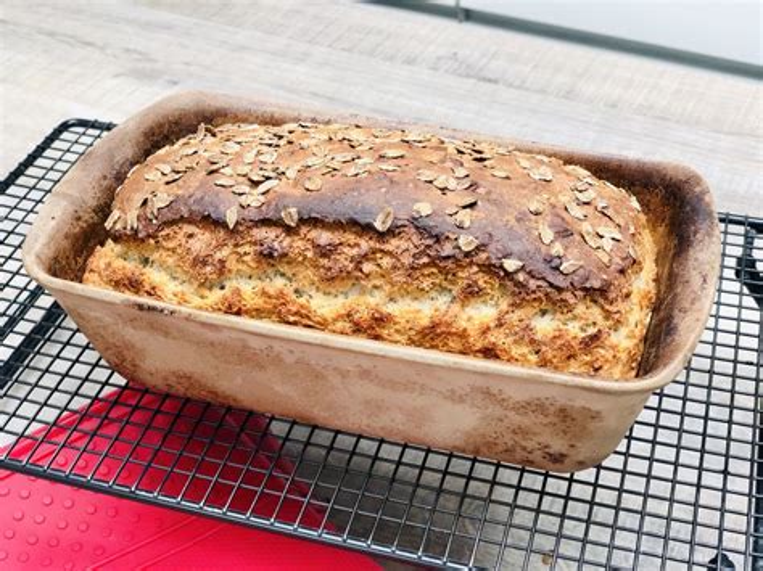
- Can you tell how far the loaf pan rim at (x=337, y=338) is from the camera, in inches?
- Depth: 21.6 inches.
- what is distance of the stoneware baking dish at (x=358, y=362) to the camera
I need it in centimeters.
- It's 55.7 centimeters away.
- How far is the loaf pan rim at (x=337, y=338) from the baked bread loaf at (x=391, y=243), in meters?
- approx 0.061 meters
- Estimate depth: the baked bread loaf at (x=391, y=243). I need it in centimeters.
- The baked bread loaf at (x=391, y=243) sits about 59.2 centimeters away.
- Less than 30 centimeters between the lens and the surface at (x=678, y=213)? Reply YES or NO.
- NO.
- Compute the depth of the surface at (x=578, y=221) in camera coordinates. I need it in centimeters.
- The camera is 59.7 centimeters from the surface at (x=578, y=221).
